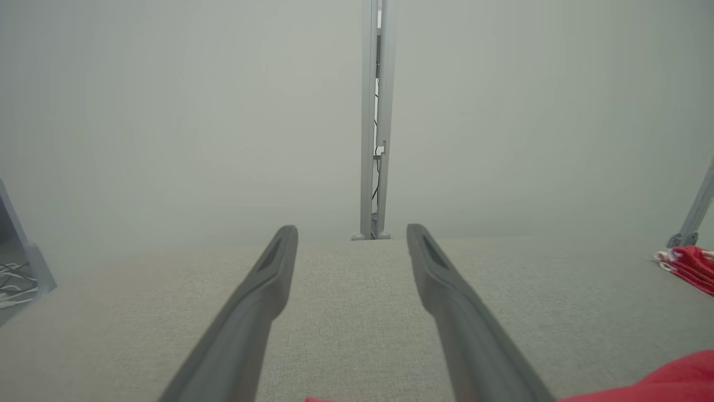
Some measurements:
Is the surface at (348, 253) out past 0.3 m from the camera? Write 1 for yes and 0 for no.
1

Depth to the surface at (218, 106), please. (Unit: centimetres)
Maybe 63.0 cm.

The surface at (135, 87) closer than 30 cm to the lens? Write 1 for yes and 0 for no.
0

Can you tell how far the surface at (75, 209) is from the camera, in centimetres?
Looks like 68.9 cm.

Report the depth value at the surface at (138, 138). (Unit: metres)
Roughly 0.641 m.

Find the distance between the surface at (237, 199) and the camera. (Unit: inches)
Close to 28.1 in.

